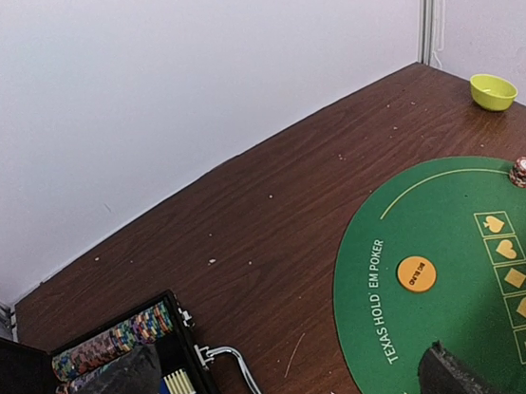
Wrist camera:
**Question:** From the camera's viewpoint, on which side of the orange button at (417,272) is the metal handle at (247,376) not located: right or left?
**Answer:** Right.

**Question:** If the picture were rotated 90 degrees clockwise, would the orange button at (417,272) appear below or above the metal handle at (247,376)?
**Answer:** Below.

